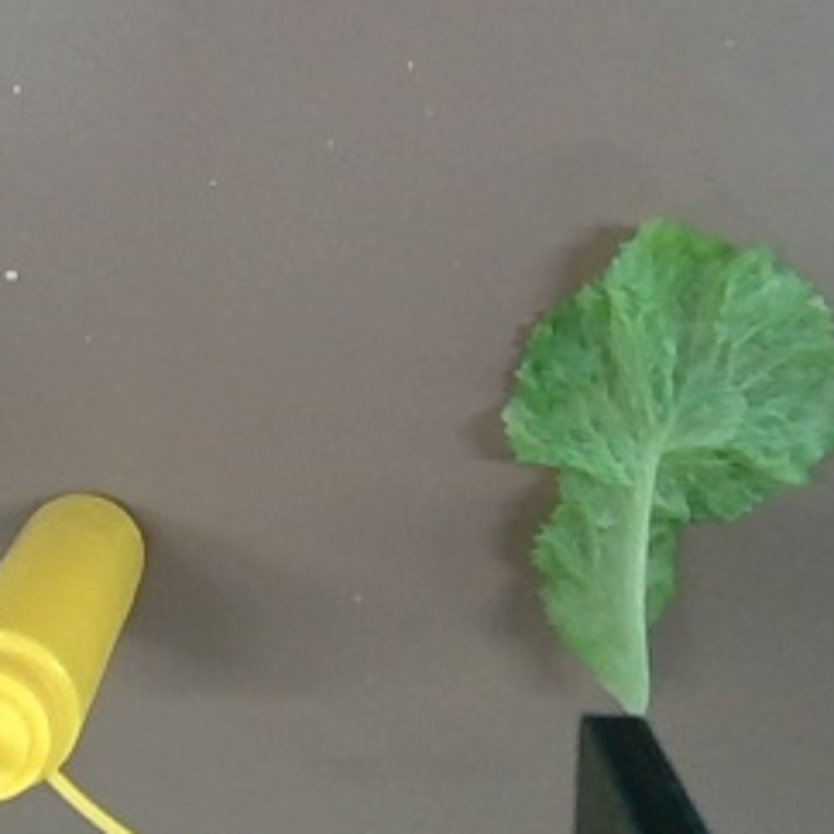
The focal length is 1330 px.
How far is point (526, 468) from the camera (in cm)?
49.7
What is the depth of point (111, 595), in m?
0.435
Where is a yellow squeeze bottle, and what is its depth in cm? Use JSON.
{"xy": [8, 684], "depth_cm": 35.4}
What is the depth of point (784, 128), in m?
0.477
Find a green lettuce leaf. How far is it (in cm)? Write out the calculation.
Location: (684, 389)
Endpoints: (539, 583), (779, 265)
Size in the image = sqrt((779 - 539)**2 + (583 - 265)**2) = 398 px
Physical size ~ 14.3 cm
Distance from the camera = focal length * physical size / size in the image = 1330 * 14.3 / 398 = 47.8 cm
